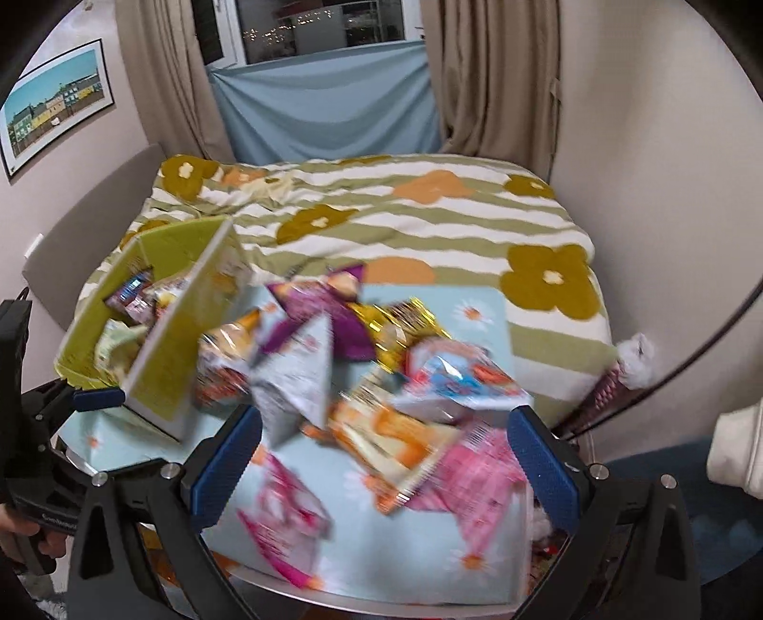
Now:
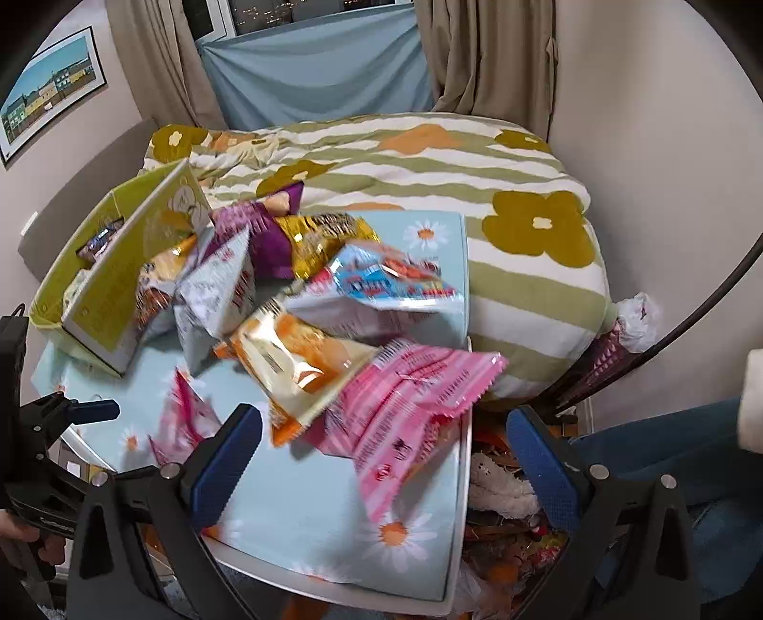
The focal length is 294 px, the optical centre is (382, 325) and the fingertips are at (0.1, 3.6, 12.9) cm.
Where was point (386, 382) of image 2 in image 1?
[479, 460]
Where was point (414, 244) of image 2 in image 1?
[465, 325]
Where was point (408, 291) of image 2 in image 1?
[492, 393]
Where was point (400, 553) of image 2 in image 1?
[480, 575]
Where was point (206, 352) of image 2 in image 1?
[288, 430]
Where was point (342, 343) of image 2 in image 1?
[432, 427]
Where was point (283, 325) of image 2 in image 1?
[382, 415]
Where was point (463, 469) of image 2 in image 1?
[524, 512]
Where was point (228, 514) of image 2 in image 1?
[327, 566]
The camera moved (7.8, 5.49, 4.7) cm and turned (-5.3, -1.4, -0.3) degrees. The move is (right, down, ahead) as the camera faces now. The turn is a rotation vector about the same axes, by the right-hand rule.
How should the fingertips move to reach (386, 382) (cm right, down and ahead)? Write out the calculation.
Match in image 1: (479, 460)
Lens distortion: too large to triangulate
Depth ≈ 15.6 cm
Right of the camera = (x − centre x) × depth / focal length = (386 − 382) × 15.6 / 294 = 0.2 cm
Down from the camera = (y − centre y) × depth / focal length = (382 − 325) × 15.6 / 294 = 3.0 cm
Offset = (right, down, depth) − fingertips = (0.2, 3.0, 15.6) − (0.1, 3.6, 12.9) = (0.1, -0.6, 2.7) cm
If I closed now, would that point be between the fingertips? no
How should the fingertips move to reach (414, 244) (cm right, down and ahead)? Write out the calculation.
Match in image 1: (465, 325)
Lens distortion: small
Corrected for the turn = (465, 325) rotated by (5.3, 1.4, 0.3) degrees = (473, 298)
Shift in x = 473 − 414 = 59 px
Pixels from centre = 473 − 382 = 91 px
Depth = (focal length × move right − pixels from centre × move ahead) / shift = (294 × 7.8 − 91 × 4.7) / 59 = (2293.2 − 427.7) / 59 = 1865.5 / 59 = 31.6 cm
Right of the camera ≈ 3.5 cm
Down from the camera ≈ -8.9 cm
Offset = (right, down, depth) − fingertips = (3.5, -8.9, 31.6) − (0.1, 3.6, 12.9) = (3.4, -12.5, 18.7) cm
If I closed now, would that point be between the fingertips? no
